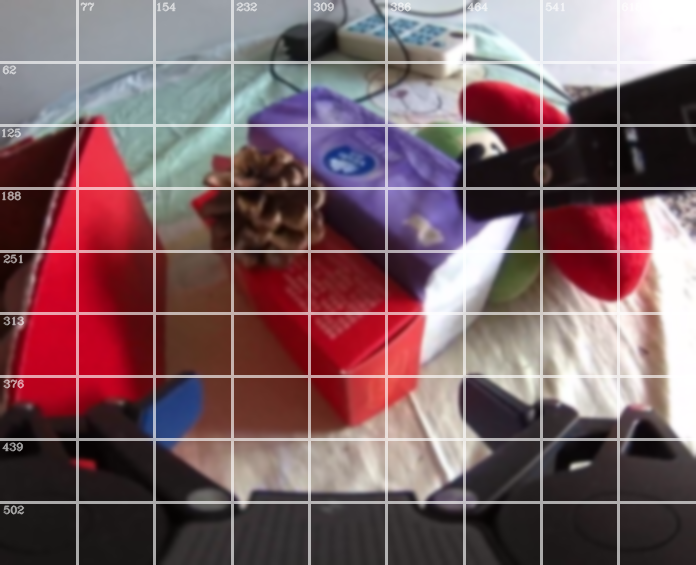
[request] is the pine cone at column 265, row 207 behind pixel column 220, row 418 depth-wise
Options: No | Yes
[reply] No
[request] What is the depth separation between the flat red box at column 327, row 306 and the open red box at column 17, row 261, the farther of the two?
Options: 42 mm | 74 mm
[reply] 74 mm
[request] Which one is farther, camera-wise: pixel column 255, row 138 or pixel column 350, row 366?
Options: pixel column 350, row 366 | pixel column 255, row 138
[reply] pixel column 255, row 138
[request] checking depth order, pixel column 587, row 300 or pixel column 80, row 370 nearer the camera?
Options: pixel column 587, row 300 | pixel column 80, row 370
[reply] pixel column 80, row 370
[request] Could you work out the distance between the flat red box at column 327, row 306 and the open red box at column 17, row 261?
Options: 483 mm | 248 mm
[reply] 248 mm
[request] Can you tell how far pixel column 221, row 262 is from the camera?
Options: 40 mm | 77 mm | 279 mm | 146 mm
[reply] 279 mm
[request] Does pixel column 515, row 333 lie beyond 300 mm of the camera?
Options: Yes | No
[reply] No
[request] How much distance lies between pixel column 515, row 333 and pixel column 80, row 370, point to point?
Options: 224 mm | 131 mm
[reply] 224 mm
